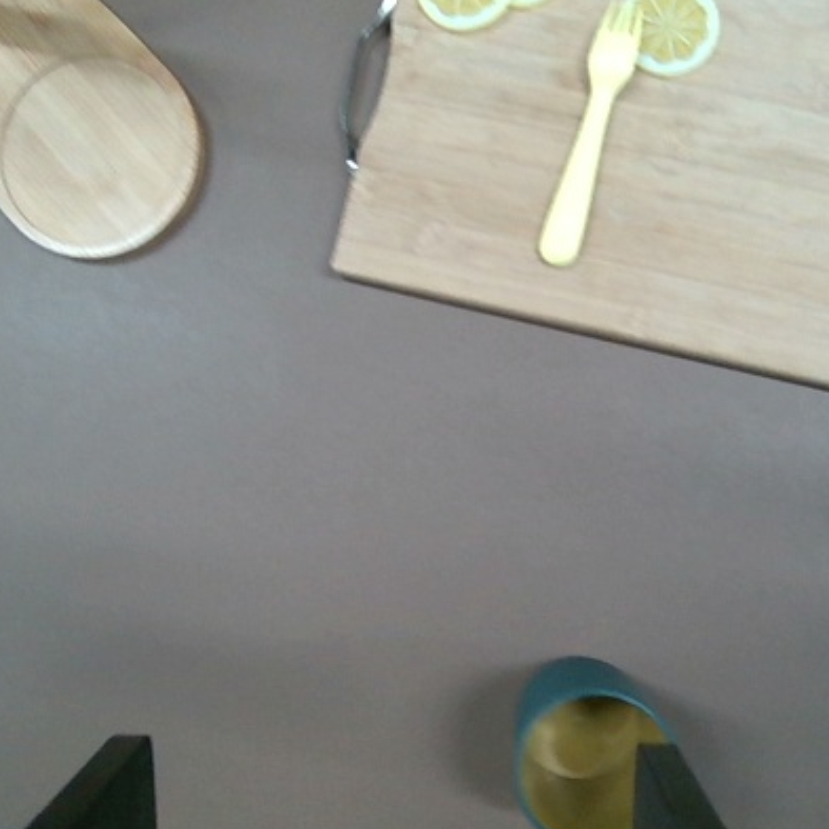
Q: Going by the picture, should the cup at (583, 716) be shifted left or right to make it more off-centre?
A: right
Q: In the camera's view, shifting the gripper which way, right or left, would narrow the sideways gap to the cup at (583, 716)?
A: right
